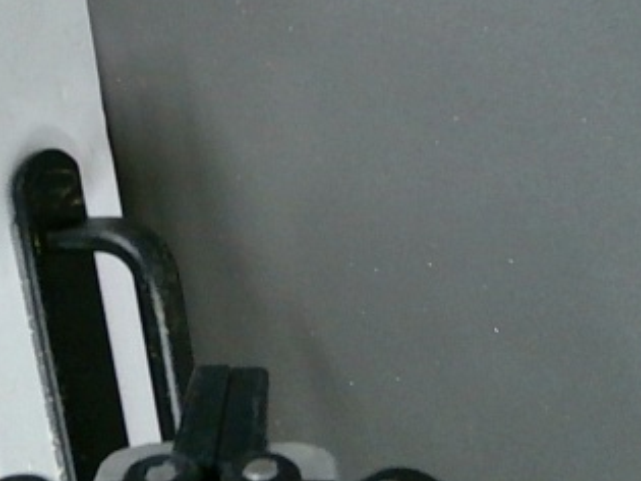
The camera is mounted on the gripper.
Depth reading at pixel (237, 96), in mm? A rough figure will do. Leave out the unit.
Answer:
355
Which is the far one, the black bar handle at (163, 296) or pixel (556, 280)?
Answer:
pixel (556, 280)
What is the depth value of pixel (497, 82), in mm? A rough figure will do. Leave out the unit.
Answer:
326
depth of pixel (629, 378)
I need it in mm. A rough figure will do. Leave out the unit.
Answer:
347
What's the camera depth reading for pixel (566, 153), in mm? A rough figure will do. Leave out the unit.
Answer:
327
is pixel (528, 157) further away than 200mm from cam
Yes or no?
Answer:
yes
